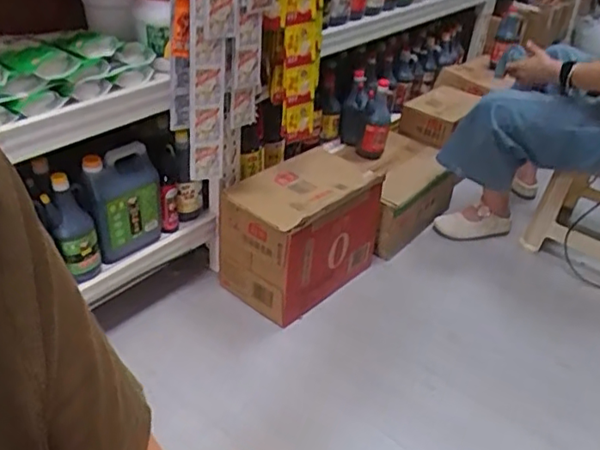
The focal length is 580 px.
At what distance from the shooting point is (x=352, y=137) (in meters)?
1.587

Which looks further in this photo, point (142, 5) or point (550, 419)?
point (550, 419)

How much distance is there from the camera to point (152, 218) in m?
1.168

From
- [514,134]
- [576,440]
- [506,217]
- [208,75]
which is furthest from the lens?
[506,217]

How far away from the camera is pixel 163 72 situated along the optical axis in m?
1.037

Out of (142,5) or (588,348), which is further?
(588,348)

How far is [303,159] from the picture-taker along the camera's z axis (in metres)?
1.422

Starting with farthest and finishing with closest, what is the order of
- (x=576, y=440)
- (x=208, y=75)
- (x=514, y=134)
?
(x=514, y=134) > (x=576, y=440) > (x=208, y=75)

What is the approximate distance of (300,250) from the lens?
122.4cm

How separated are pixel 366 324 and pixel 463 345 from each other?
227 millimetres

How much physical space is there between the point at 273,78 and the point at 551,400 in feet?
2.865

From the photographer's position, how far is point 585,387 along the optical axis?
48.96 inches

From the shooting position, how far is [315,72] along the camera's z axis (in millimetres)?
1165

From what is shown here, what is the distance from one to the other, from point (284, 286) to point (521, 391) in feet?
1.803

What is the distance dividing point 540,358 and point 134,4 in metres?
1.107

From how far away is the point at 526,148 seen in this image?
1.338 metres

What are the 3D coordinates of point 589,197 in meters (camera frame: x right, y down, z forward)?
(0.753, -0.071, 1.522)

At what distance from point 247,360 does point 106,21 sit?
0.715 meters

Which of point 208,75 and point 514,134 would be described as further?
point 514,134

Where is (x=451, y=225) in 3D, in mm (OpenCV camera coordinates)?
(417, 1, 1605)

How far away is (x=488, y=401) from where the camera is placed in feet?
3.927

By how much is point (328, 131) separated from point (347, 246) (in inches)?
14.86

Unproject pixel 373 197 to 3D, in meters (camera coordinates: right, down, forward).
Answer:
(0.169, -0.064, 1.345)
